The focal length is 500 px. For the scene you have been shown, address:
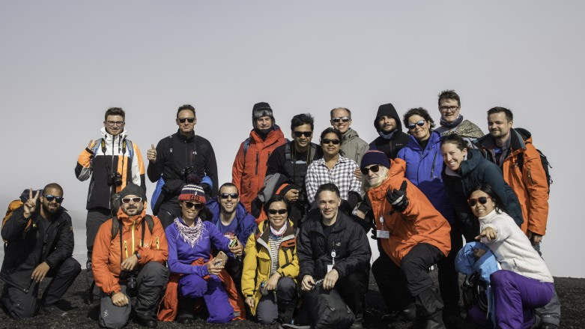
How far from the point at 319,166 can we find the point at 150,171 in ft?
8.89

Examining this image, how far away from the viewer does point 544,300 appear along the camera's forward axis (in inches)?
201

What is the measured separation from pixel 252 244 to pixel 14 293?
126 inches

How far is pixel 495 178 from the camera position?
5.38 meters

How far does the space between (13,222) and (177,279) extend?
2.14 m

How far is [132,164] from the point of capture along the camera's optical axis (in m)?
7.60

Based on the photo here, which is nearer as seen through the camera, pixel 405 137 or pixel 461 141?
pixel 461 141

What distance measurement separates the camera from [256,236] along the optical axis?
6.27 metres

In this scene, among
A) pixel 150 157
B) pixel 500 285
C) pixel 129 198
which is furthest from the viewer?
pixel 150 157

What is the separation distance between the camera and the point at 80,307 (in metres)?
7.13

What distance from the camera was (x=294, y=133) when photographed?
7037mm

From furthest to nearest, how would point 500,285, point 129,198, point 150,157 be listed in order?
point 150,157 → point 129,198 → point 500,285

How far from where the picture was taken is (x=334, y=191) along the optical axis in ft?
19.5

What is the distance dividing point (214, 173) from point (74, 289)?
11.8 ft

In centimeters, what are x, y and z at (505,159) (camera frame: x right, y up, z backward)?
(257, 6, -612)

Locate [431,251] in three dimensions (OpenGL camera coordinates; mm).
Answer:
(1507, -940, -5478)

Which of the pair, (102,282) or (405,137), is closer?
(102,282)

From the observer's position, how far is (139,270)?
6187mm

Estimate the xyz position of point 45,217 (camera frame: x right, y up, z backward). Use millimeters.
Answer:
(-3319, -714, -6700)

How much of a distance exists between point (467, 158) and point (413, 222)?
3.02 ft

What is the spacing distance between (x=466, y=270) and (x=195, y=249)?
325 cm

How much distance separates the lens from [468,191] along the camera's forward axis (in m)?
5.49
